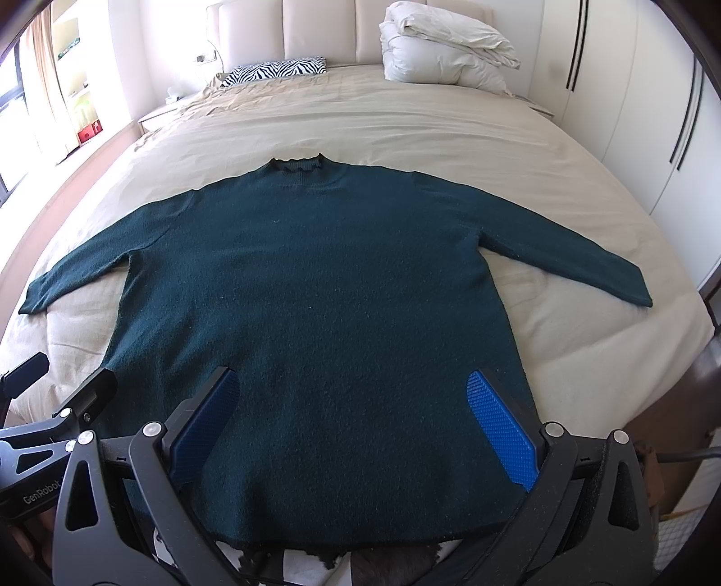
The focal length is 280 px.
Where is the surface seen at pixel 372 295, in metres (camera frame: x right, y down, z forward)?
(0.017, 0.006, 0.304)

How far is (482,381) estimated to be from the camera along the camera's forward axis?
0.324 ft

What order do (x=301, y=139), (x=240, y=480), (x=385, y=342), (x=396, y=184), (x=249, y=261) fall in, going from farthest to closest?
1. (x=301, y=139)
2. (x=396, y=184)
3. (x=249, y=261)
4. (x=385, y=342)
5. (x=240, y=480)

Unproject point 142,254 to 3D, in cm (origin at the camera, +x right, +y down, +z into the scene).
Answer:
(-33.9, -5.7, 34.6)

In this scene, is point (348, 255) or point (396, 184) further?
point (396, 184)

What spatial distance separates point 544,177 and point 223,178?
70.5 centimetres

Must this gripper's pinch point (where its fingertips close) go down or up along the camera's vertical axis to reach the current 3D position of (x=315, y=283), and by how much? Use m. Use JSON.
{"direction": "up", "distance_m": 0.044}

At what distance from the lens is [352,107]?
742mm

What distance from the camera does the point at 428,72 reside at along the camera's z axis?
0.960m

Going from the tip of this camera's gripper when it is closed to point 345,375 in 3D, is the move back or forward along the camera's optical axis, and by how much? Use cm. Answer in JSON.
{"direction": "forward", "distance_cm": 12.2}

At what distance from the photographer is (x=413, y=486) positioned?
190 mm

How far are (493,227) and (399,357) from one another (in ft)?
0.830

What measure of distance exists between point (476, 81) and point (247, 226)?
4.310ft

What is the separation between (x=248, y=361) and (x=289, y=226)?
0.643 ft

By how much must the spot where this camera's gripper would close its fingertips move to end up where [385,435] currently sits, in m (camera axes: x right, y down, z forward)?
(0.023, 0.088, 0.090)

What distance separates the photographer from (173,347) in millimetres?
257

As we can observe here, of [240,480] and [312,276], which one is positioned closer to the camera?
[240,480]

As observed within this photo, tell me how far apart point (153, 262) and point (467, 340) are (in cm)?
43.1

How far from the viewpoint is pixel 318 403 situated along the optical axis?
23.5cm

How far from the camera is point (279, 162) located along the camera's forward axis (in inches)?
19.38

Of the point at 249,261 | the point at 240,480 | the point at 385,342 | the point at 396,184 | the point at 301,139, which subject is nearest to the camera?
the point at 240,480

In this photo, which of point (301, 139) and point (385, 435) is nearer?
point (385, 435)

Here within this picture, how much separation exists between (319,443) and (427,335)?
0.148 meters

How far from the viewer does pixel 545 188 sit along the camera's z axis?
1.579ft

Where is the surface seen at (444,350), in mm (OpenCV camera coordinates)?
(87, 60, 266)

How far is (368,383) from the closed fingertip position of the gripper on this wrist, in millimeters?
128

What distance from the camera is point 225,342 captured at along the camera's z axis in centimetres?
26.6
